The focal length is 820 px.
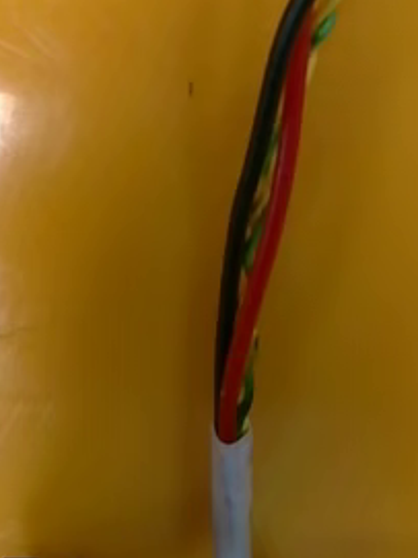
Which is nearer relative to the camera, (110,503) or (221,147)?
(221,147)

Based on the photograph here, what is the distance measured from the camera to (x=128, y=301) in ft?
0.295

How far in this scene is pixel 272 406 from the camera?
3.79 inches

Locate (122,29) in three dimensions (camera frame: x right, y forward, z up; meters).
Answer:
(-0.008, 0.075, 0.023)

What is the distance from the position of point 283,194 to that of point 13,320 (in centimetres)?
3.3

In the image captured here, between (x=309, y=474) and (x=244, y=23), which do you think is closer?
(x=244, y=23)

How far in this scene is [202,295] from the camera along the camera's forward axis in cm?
8.9

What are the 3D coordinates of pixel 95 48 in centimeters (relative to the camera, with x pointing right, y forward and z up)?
(-1.1, 7.6, 2.2)

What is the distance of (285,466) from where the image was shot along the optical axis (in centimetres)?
10.1

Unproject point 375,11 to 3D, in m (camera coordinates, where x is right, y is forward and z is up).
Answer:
(0.015, 0.073, 0.025)

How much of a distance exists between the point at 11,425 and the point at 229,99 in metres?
0.048

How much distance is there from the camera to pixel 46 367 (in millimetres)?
95

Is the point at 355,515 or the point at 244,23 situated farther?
the point at 355,515

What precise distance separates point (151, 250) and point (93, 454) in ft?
0.095

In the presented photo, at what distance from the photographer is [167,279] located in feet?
0.289

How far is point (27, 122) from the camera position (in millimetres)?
80

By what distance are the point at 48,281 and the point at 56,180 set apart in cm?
1.2

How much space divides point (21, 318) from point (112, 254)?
1.3cm

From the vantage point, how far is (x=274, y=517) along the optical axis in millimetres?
105

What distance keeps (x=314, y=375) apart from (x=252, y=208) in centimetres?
2.3

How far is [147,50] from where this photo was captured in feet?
0.248
